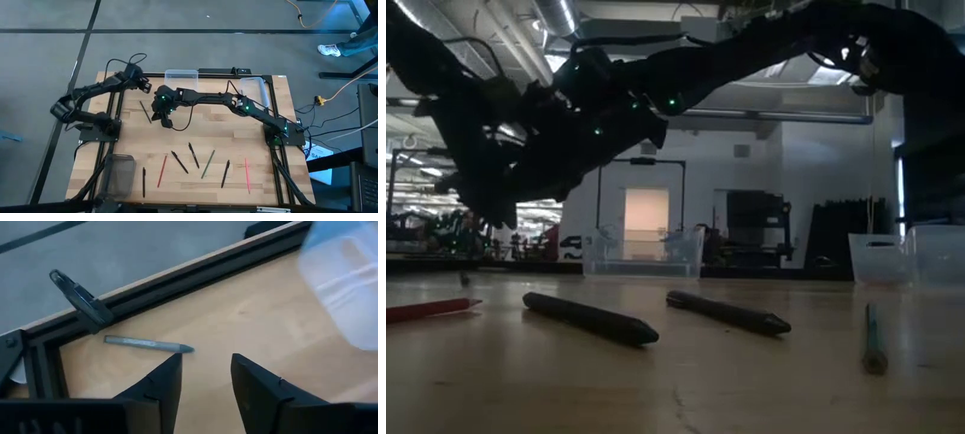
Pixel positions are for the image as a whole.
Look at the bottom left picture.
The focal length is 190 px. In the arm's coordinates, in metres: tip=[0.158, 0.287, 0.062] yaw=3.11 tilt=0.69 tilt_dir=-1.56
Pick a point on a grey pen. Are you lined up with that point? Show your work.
Grey pen: pixel (147, 343)
Going straight down, the gripper lands at: (204, 376)
Gap right in the image ~ -0.055 m
Gap up in the image ~ 0.031 m
Image right, in the arm's axes = (cos(yaw), sin(yaw)) = (cos(3.11), sin(3.11)) = (-1.000, 0.032)
Image up, in the arm's axes = (-sin(yaw), cos(yaw)) = (-0.032, -1.000)
Move = gap right * image right + gap up * image up = -0.055 * (-1.000, 0.032) + 0.031 * (-0.032, -1.000) = (0.054, -0.033) m
Goal = tip + move = (0.158, 0.287) + (0.054, -0.033) = (0.212, 0.254) m
Distance to move = sqrt(0.054**2 + (-0.033)**2) = 0.063 m
Lined up (within 0.02 m)? 0.063 >= 0.02, so no
